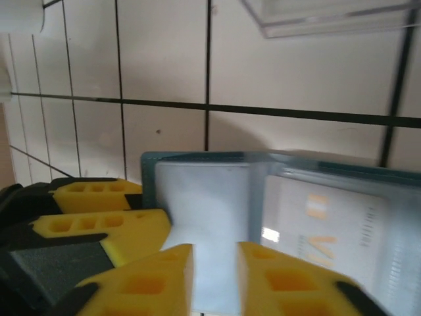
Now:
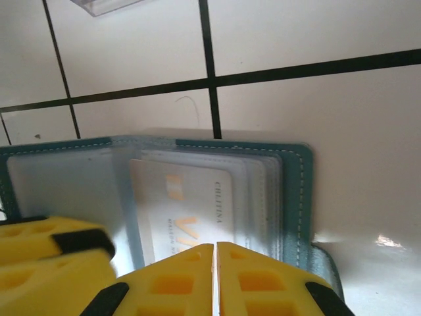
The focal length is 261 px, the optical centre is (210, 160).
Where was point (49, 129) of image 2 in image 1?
[173, 127]
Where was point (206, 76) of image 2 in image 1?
[385, 114]
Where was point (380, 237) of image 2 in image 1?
out of view
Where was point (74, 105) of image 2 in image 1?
[210, 112]
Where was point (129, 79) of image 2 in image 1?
[287, 100]
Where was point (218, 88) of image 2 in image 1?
[397, 128]
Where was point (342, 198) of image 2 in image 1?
out of view
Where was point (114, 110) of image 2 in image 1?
[259, 124]
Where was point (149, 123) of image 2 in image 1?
[299, 144]
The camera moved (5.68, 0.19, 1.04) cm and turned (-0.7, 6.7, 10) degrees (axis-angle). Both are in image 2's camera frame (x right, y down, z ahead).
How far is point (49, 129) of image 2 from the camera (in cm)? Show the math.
In image 1: (173, 127)
Lens distortion: small
With the camera's turn undone = (173, 127) rotated by (0.7, -6.7, -10) degrees = (136, 133)
Shift in x = 136 - 49 = 87 px
Pixels from centre = 136 - 210 = -74 px
Depth = (focal length * move right - pixels from centre * move ahead) / shift = (261 * 5.68 - (-74) * 1.04) / 87 = (1482.48 - (-76.96)) / 87 = 1559.44 / 87 = 17.9 cm
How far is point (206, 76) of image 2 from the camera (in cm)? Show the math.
In image 1: (385, 114)
Lens distortion: small
With the camera's turn undone = (385, 114) rotated by (0.7, -6.7, -10) degrees = (334, 88)
Shift in x = 334 - 206 = 128 px
Pixels from centre = 334 - 210 = 124 px
Depth = (focal length * move right - pixels from centre * move ahead) / shift = (261 * 5.68 - 124 * 1.04) / 128 = (1482.48 - 128.96) / 128 = 1353.52 / 128 = 10.6 cm
